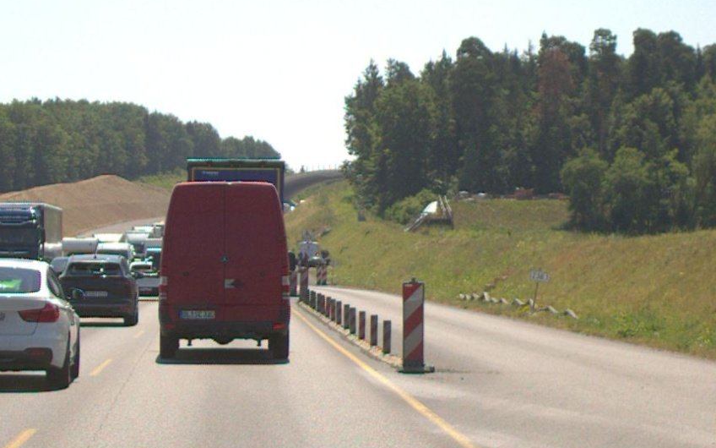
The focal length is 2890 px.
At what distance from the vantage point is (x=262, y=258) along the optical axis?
137 feet

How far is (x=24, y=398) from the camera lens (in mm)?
30098

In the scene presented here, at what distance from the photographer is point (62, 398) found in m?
30.2

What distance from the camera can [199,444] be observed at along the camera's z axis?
23265 mm

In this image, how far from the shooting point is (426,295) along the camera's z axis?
127 feet

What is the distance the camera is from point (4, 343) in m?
31.9
